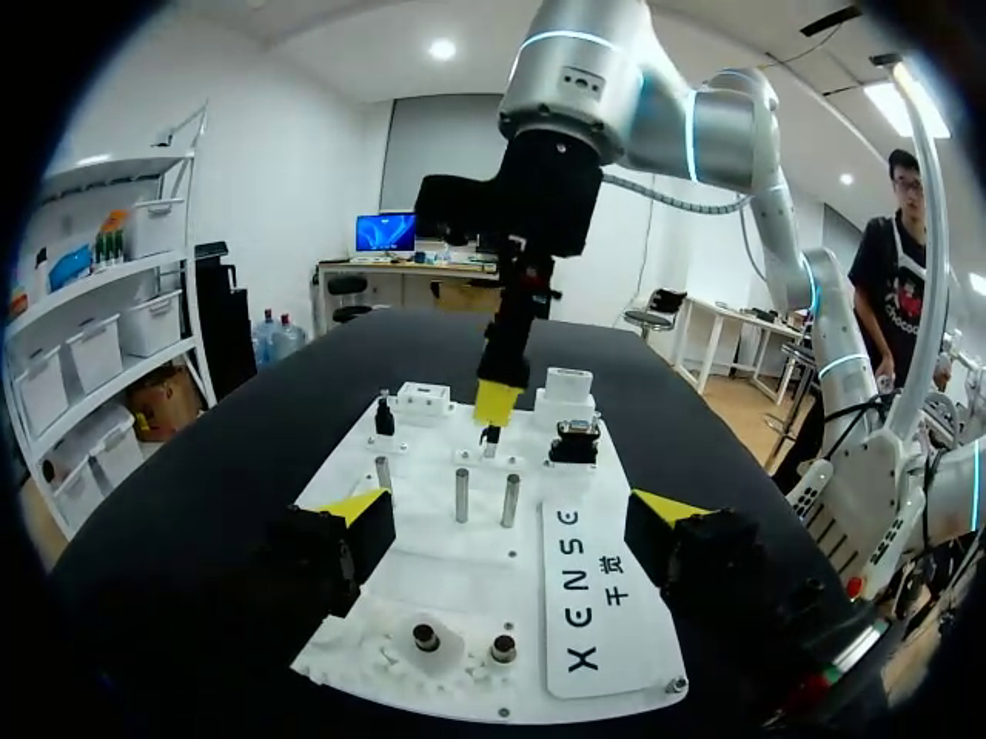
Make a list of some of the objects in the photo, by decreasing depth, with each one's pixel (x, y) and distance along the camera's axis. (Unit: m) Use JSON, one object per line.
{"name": "computer monitor", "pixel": [390, 231], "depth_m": 2.675}
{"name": "white desk", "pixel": [456, 271], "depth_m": 2.349}
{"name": "black office chair", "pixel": [348, 290], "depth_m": 2.115}
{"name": "white desk", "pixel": [721, 314], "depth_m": 2.050}
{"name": "black office chair", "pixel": [664, 305], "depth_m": 1.980}
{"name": "white plastic block", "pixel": [567, 385], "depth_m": 0.313}
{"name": "metal cylindrical peg", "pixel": [384, 479], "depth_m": 0.184}
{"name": "metal cylindrical peg", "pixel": [513, 481], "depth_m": 0.179}
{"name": "white assembly board", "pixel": [509, 587], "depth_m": 0.152}

